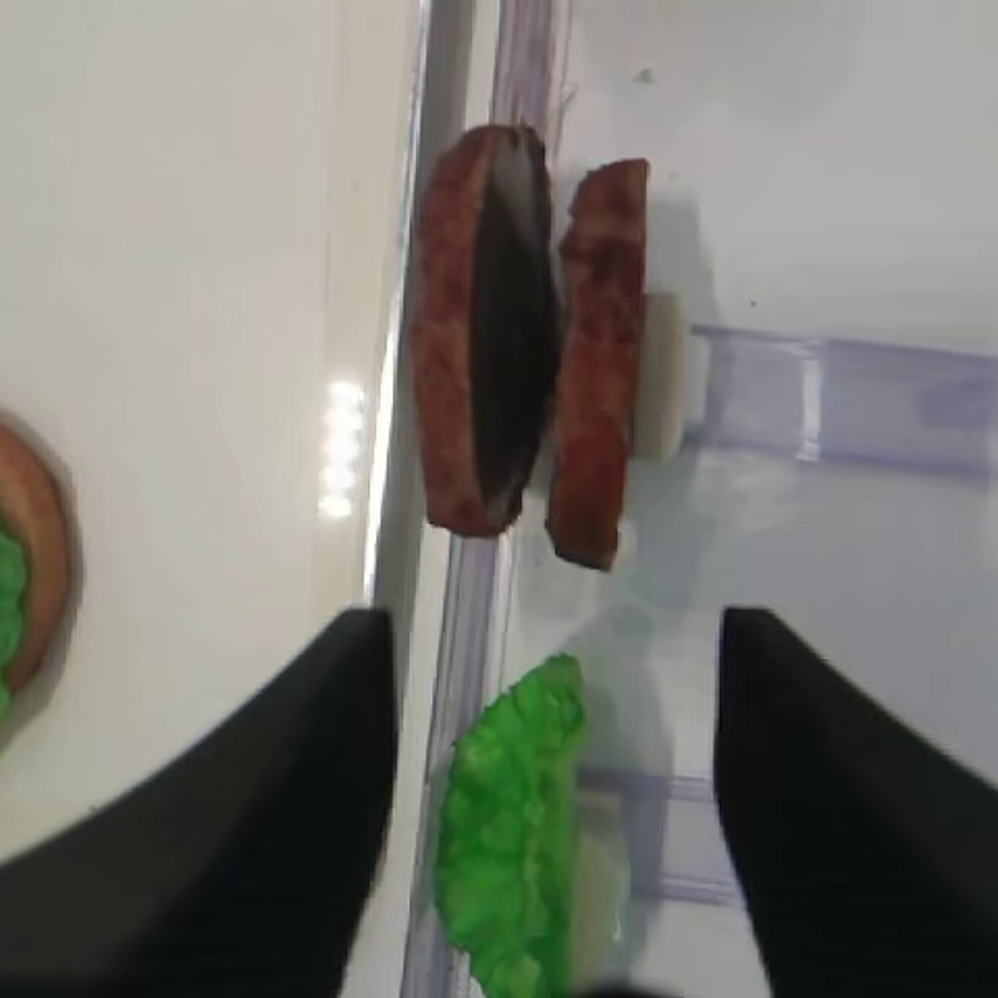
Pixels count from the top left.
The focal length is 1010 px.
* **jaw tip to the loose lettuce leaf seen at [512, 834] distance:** 17.3cm
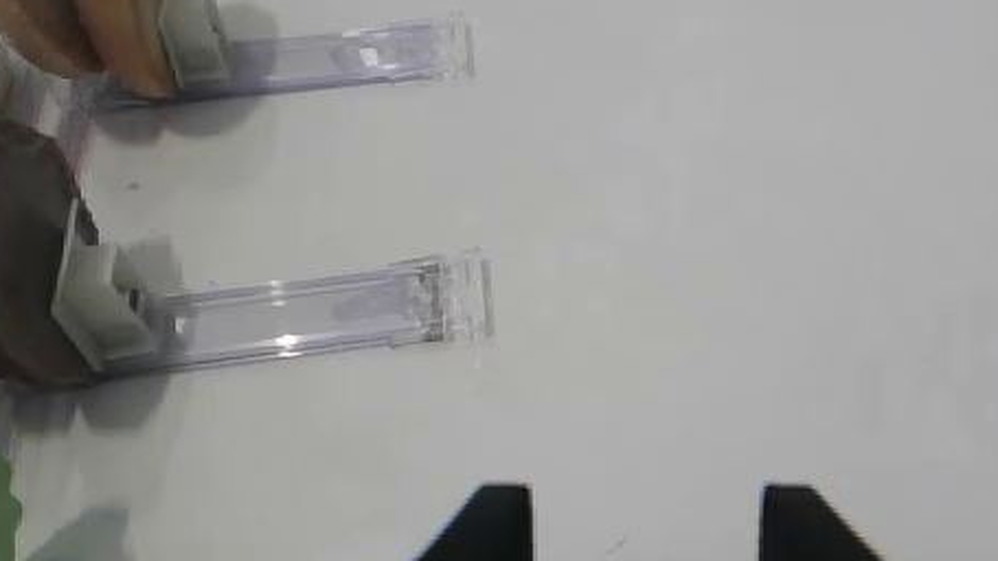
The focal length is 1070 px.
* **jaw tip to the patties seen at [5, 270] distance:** 28.6cm
